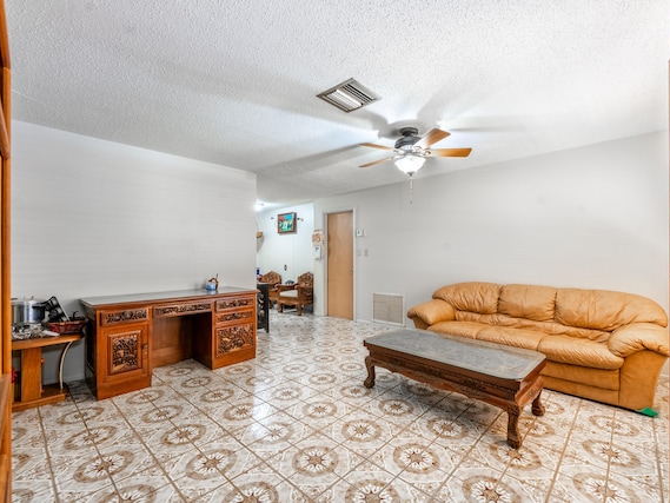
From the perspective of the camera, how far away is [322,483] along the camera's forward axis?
1.72 m

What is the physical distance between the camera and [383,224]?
5312 mm

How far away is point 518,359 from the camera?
7.62 ft

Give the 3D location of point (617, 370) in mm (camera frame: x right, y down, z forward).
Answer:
(2222, 933, 2459)

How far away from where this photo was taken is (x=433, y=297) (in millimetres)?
4270

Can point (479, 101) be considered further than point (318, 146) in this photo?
No

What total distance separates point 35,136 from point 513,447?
14.7ft

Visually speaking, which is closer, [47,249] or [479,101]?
[479,101]

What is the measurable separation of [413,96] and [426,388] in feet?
8.01

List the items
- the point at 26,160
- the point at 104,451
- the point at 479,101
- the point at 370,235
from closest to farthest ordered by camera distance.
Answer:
the point at 104,451 < the point at 479,101 < the point at 26,160 < the point at 370,235

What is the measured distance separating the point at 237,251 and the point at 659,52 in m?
4.24

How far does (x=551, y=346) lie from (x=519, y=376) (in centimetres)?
99

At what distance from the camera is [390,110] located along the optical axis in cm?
256

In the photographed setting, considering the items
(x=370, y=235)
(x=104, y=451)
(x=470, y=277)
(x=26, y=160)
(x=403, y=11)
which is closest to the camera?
(x=403, y=11)

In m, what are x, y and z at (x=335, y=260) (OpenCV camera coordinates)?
(0.01, 0.18, 6.21)

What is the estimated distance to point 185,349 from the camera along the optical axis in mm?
3807

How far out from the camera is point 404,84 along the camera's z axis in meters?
2.20

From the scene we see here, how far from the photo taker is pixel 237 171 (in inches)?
171

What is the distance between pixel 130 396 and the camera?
111 inches

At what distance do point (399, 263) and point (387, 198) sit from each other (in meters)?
1.07

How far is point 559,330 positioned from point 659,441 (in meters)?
1.27

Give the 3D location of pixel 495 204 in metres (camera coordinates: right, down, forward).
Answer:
(2.05, -0.60, 4.05)

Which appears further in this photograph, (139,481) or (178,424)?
(178,424)
